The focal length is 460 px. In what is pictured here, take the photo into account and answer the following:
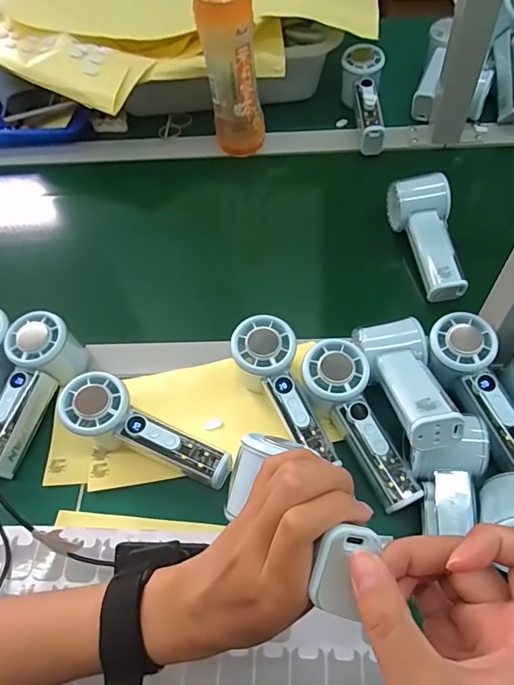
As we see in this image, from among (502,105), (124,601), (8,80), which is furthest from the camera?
(8,80)

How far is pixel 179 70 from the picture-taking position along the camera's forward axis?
2.064ft

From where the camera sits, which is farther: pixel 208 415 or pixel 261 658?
pixel 208 415

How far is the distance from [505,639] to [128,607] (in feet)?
0.647

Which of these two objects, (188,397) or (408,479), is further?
(188,397)

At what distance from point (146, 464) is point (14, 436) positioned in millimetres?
121

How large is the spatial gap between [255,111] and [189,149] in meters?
0.121

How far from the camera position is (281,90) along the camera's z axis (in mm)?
714

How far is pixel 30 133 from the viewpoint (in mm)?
706

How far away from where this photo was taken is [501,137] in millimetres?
623

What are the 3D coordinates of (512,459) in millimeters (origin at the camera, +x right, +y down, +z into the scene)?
(213, 98, 367)

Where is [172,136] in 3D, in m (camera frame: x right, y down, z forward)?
(-0.117, -0.286, 0.698)

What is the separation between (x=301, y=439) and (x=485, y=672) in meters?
0.244

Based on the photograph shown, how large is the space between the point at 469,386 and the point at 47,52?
65.1cm

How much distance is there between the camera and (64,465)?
0.439m

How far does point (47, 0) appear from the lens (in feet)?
2.255

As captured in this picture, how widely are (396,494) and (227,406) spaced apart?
18.0 centimetres

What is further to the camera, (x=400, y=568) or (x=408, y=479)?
(x=408, y=479)

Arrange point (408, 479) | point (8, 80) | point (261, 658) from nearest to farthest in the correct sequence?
1. point (261, 658)
2. point (408, 479)
3. point (8, 80)

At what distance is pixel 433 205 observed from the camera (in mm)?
529

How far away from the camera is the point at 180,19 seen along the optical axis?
0.661 m

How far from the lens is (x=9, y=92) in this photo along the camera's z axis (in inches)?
29.24

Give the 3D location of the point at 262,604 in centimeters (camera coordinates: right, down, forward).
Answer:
(0.3, 12.2, 20.6)
